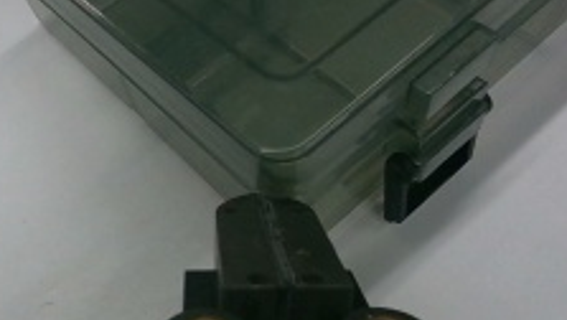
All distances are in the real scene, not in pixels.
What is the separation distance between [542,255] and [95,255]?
110 mm

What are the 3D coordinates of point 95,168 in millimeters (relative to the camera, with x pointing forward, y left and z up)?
(154, 54, -2)

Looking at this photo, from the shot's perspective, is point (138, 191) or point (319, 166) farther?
point (138, 191)

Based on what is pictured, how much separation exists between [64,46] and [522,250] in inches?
5.88

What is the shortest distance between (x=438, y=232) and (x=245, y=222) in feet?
0.211

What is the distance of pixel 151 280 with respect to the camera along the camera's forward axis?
0.136 metres

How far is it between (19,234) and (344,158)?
0.317 feet

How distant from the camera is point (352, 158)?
0.102 meters

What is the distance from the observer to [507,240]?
5.45 inches

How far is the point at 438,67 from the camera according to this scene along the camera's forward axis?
0.119 m

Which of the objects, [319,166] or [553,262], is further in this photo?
[553,262]

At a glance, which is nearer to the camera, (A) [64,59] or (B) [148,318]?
(B) [148,318]

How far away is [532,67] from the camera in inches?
6.54

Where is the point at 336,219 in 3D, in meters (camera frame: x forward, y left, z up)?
(0.131, -0.012, -0.014)

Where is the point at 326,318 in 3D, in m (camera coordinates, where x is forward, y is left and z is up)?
(0.076, -0.006, -0.022)

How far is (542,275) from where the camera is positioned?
0.133 m

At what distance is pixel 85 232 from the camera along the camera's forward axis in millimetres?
144

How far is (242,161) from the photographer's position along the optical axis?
97mm

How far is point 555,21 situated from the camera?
165mm

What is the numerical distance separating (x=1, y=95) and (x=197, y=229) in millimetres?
85
